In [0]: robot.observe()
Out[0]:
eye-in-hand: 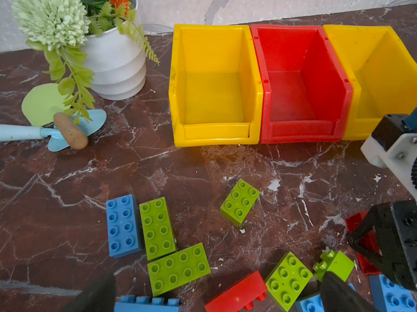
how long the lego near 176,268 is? ~6.4 cm
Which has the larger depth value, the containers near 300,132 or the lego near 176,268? The containers
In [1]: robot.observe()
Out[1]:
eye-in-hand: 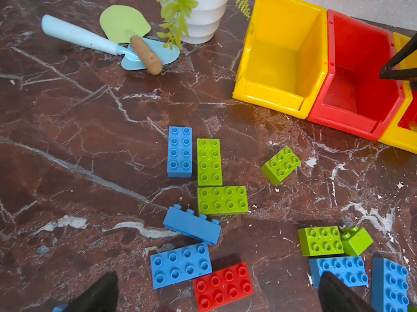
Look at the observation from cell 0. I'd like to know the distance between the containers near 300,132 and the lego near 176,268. ~23.2 cm
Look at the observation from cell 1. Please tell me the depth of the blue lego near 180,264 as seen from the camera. ~23.0 cm
